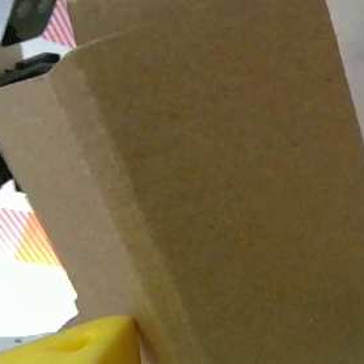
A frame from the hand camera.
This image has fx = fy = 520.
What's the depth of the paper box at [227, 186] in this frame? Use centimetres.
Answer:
8.0 centimetres
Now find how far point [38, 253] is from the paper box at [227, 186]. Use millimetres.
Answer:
835 millimetres
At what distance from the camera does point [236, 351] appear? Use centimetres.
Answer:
8.6 centimetres
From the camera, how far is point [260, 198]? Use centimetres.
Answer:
8.2 centimetres
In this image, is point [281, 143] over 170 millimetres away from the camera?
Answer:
no
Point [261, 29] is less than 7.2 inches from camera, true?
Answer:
yes
